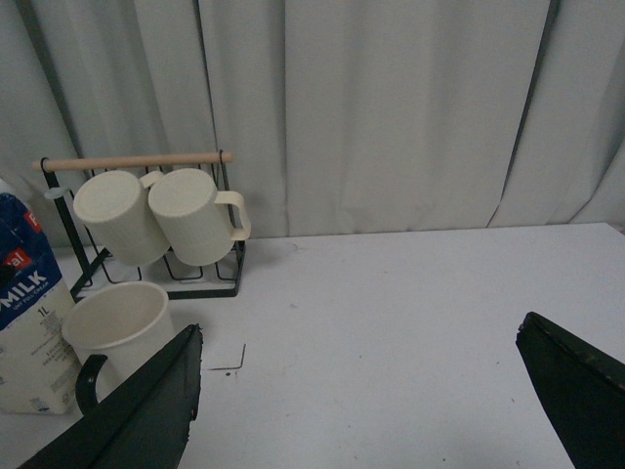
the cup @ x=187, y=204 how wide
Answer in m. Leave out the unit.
0.095
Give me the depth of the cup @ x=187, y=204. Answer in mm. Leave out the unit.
427
